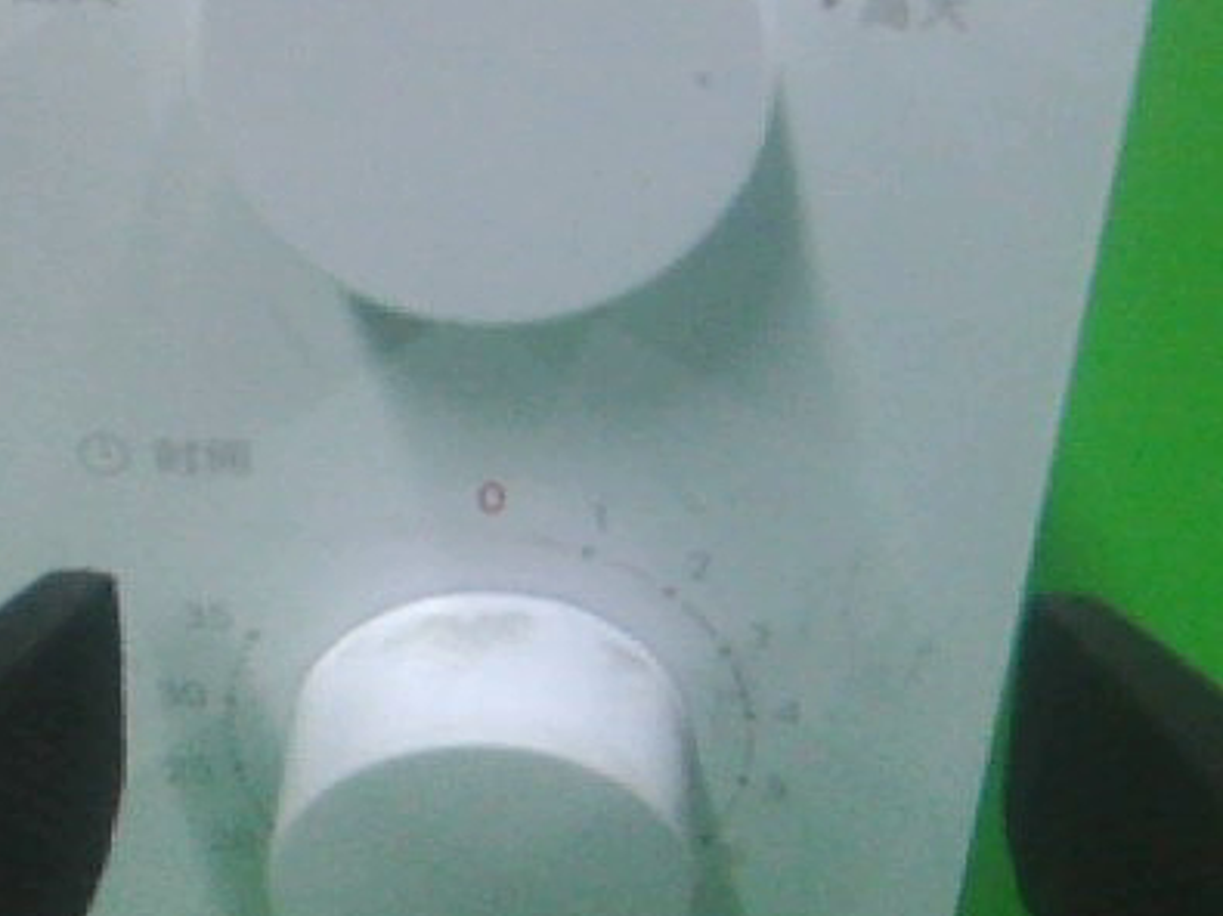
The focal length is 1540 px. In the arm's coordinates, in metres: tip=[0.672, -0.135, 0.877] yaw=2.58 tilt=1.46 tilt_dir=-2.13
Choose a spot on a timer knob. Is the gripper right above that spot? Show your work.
Timer knob: pixel (487, 796)
Spot straight below the gripper: (585, 690)
Error right in the image: about -0.008 m
Error up in the image: about -0.002 m
Image right, in the arm's axes = (cos(yaw), sin(yaw)) = (cos(2.58), sin(2.58)) = (-0.846, 0.533)
Image up, in the arm's axes = (-sin(yaw), cos(yaw)) = (-0.533, -0.846)
Move = error right * image right + error up * image up = -0.008 * (-0.846, 0.533) + (-0.002) * (-0.533, -0.846) = (0.008, -0.003) m
Target = tip + move = (0.672, -0.135) + (0.008, -0.003) = (0.680, -0.138) m
Length of the move = sqrt(0.008^2 + (-0.003)^2) = 0.009 m
Lined up (within 0.02 m)? 0.009 < 0.02, so yes
